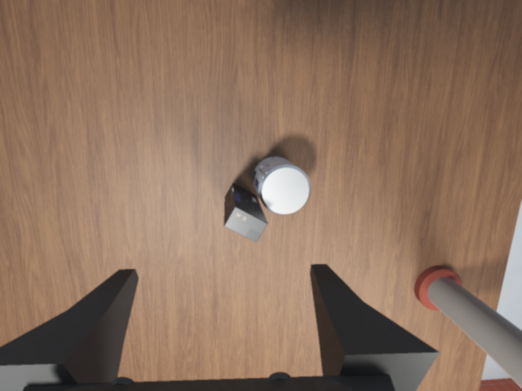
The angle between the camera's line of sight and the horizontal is 75°.
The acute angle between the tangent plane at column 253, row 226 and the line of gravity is 90°.
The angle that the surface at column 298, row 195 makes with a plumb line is 90°.
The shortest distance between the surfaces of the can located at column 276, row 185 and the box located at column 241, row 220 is 0.6 cm.
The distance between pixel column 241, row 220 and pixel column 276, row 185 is 7.6 cm.
